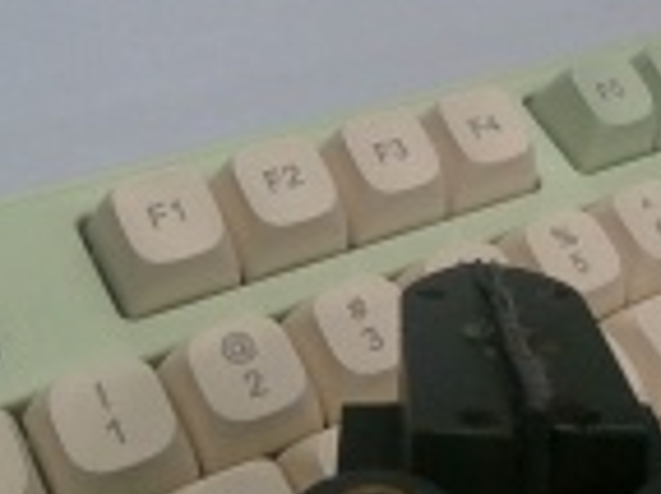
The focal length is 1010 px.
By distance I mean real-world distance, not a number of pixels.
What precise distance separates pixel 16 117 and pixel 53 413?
0.103 meters

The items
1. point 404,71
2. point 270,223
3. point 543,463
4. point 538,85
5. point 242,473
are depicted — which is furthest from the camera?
point 404,71

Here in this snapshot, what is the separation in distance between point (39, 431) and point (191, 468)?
0.020 meters

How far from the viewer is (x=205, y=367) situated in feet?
0.433

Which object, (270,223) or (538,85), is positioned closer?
(270,223)

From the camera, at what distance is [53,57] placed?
0.225 meters

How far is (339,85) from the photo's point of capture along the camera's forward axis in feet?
0.764

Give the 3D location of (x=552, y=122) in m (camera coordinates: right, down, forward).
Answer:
(0.040, -0.022, 0.183)

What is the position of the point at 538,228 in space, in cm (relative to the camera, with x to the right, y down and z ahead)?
(3.3, -0.3, 15.8)

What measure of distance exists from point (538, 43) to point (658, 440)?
0.189m

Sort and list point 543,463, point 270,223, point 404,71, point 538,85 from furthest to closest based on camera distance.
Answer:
1. point 404,71
2. point 538,85
3. point 270,223
4. point 543,463

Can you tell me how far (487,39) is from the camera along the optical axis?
25.4 cm

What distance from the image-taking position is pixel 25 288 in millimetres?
145

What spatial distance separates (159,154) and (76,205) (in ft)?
0.186

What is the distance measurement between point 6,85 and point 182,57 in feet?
0.126

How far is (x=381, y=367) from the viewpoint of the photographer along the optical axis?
138 mm

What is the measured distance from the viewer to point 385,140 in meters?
0.162

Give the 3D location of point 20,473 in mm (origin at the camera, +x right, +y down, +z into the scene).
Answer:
(-37, 27, 119)

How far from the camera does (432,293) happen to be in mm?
105

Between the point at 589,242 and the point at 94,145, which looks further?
the point at 94,145

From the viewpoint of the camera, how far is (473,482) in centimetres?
7.8

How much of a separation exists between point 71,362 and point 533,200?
8.2 centimetres

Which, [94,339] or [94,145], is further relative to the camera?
[94,145]
